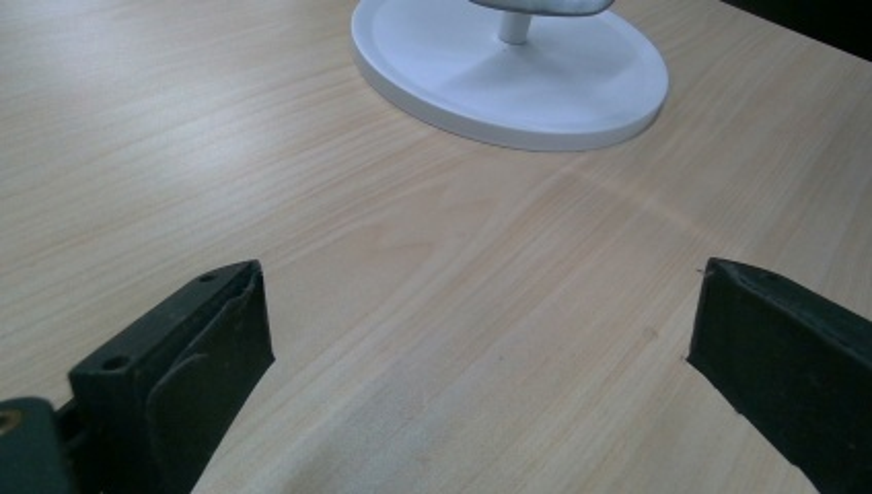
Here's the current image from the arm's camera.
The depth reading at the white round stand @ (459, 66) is 25.9 centimeters.
